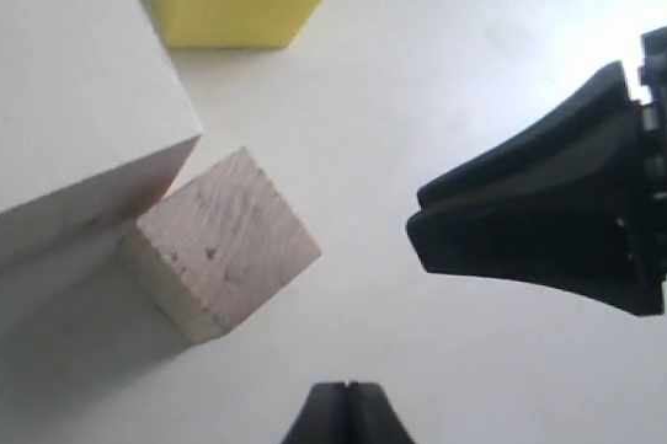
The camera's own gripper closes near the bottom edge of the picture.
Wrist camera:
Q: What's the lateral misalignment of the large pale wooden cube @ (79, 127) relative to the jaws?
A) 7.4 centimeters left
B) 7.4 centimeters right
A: A) 7.4 centimeters left
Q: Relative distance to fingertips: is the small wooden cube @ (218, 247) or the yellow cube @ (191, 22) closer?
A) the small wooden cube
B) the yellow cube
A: A) the small wooden cube
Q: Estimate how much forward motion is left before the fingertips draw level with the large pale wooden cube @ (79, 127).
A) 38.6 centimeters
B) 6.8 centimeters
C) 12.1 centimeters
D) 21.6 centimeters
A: B) 6.8 centimeters
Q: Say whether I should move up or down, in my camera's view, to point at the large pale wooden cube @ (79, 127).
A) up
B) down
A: A) up
